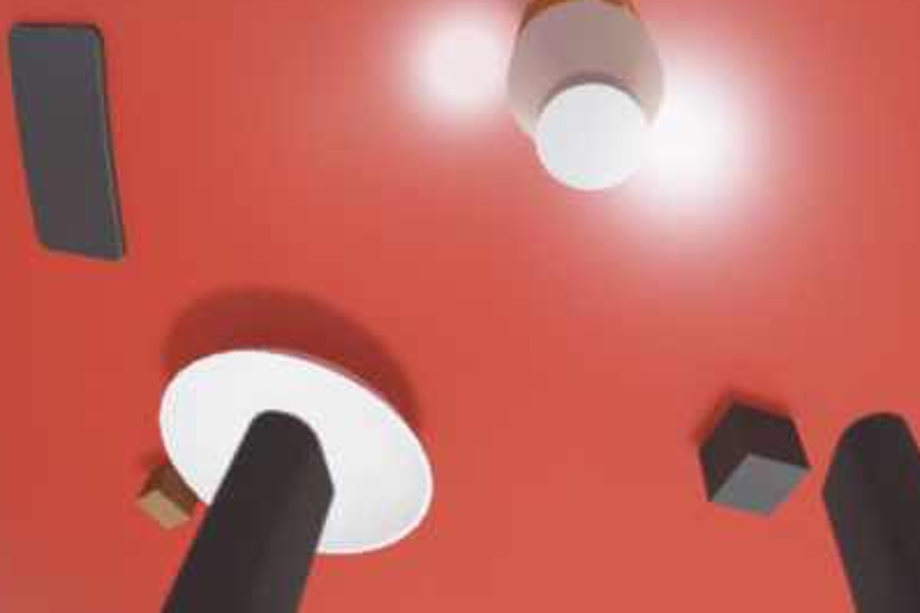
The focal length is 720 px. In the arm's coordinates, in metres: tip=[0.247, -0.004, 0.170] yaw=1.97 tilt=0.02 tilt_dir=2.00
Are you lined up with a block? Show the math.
Block: at (752, 461)
Where the gripper would land: (569, 161)
Gap right in the image ~ 0.110 m
Gap up in the image ~ -0.241 m
Image right, in the arm's axes = (cos(yaw), sin(yaw)) = (cos(1.97), sin(1.97)) = (-0.389, 0.921)
Image up, in the arm's axes = (-sin(yaw), cos(yaw)) = (-0.921, -0.389)
Move = gap right * image right + gap up * image up = 0.110 * (-0.389, 0.921) + (-0.241) * (-0.921, -0.389) = (0.179, 0.195) m
Target = tip + move = (0.247, -0.004) + (0.179, 0.195) = (0.426, 0.191) m
Distance to move = sqrt(0.179**2 + 0.195**2) = 0.265 m
Lined up (within 0.02 m)? 0.265 >= 0.02, so no
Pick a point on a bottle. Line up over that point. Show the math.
Bottle: at (585, 105)
Where the gripper would land: (569, 161)
Gap right in the image ~ 0.004 m
Gap up in the image ~ 0.016 m
Image right, in the arm's axes = (cos(yaw), sin(yaw)) = (cos(1.97), sin(1.97)) = (-0.389, 0.921)
Image up, in the arm's axes = (-sin(yaw), cos(yaw)) = (-0.921, -0.389)
Move = gap right * image right + gap up * image up = 0.004 * (-0.389, 0.921) + 0.016 * (-0.921, -0.389) = (-0.016, -0.003) m
Target = tip + move = (0.247, -0.004) + (-0.016, -0.003) = (0.231, -0.007) m
Distance to move = sqrt((-0.016)**2 + (-0.003)**2) = 0.016 m
Lined up to begin with (within 0.02 m)? 0.016 < 0.02, so yes
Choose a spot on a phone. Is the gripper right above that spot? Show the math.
Phone: at (68, 137)
Where the gripper would land: (569, 161)
Gap right in the image ~ -0.289 m
Gap up in the image ~ -0.037 m (as if seen from straight overhead; perspective puts the point's pixel above the landing spot)
Image right, in the arm's axes = (cos(yaw), sin(yaw)) = (cos(1.97), sin(1.97)) = (-0.389, 0.921)
Image up, in the arm's axes = (-sin(yaw), cos(yaw)) = (-0.921, -0.389)
Move = gap right * image right + gap up * image up = -0.289 * (-0.389, 0.921) + (-0.037) * (-0.921, -0.389) = (0.146, -0.252) m
Target = tip + move = (0.247, -0.004) + (0.146, -0.252) = (0.393, -0.256) m
Distance to move = sqrt(0.146**2 + (-0.252)**2) = 0.291 m
Lined up (within 0.02 m)? 0.291 >= 0.02, so no
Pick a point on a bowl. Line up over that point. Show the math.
Bowl: at (340, 417)
Where the gripper would land: (569, 161)
Gap right in the image ~ -0.151 m
Gap up in the image ~ -0.244 m
Image right, in the arm's axes = (cos(yaw), sin(yaw)) = (cos(1.97), sin(1.97)) = (-0.389, 0.921)
Image up, in the arm's axes = (-sin(yaw), cos(yaw)) = (-0.921, -0.389)
Move = gap right * image right + gap up * image up = -0.151 * (-0.389, 0.921) + (-0.244) * (-0.921, -0.389) = (0.283, -0.044) m
Target = tip + move = (0.247, -0.004) + (0.283, -0.044) = (0.530, -0.048) m
Distance to move = sqrt(0.283**2 + (-0.044)**2) = 0.286 m
Lined up to begin with (within 0.02 m)? 0.286 >= 0.02, so no
